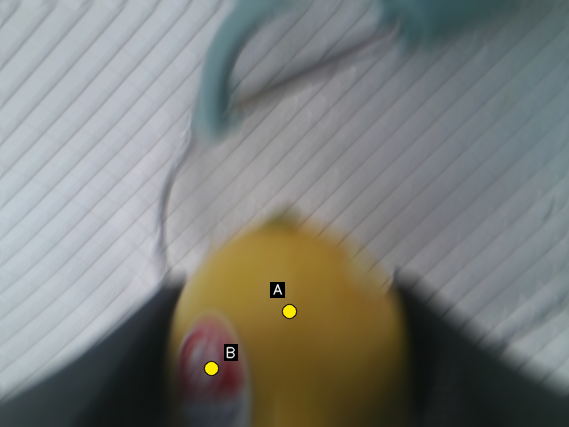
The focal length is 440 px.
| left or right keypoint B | left |
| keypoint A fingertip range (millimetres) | 31 |
